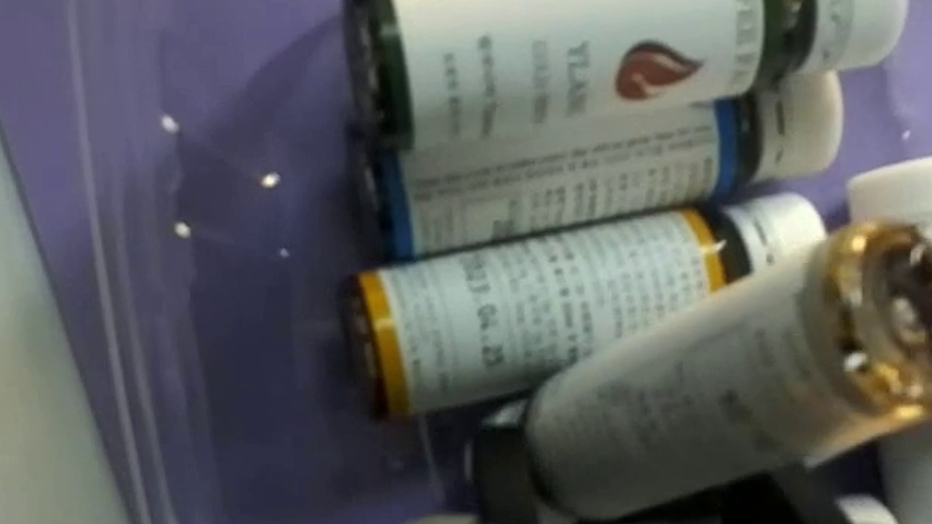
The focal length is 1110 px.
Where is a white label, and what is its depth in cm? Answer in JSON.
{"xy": [558, 36], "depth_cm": 14.9}
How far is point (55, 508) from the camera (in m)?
0.185
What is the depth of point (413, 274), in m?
0.169
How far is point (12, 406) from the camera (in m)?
0.184
